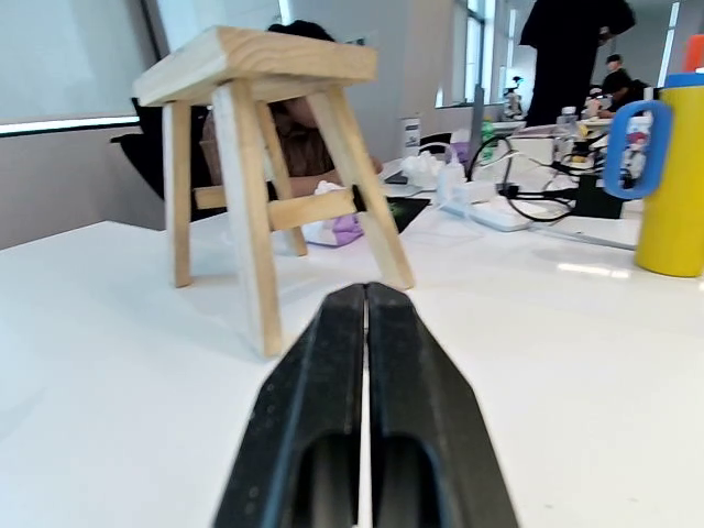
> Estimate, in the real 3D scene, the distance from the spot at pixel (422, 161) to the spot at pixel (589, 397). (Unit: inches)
28.1 inches.
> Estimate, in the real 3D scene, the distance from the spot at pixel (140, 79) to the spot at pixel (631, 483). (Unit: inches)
20.0 inches.
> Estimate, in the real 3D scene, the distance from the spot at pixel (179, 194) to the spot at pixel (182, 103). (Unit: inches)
3.6 inches.
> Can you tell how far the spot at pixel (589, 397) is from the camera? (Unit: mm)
224 millimeters.
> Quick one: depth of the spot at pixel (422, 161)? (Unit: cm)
83.2 centimeters.
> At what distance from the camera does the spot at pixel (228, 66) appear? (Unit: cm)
21.1 centimeters.
